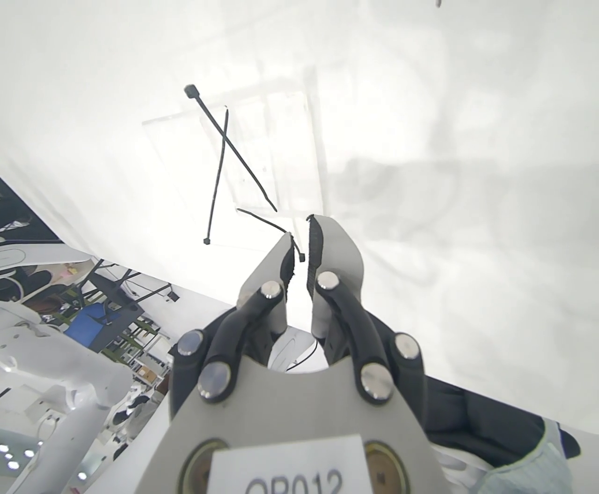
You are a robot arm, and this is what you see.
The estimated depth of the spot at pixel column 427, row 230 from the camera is 0.137 m.
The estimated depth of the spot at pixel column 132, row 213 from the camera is 0.291 m.
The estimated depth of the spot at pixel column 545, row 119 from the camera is 0.089 m.
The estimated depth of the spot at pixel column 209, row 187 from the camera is 0.197 m.
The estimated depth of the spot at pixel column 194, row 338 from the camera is 0.071 m.
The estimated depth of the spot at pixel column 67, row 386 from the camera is 0.497 m.
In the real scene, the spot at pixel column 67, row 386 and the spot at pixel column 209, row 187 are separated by 0.711 m, point to point.
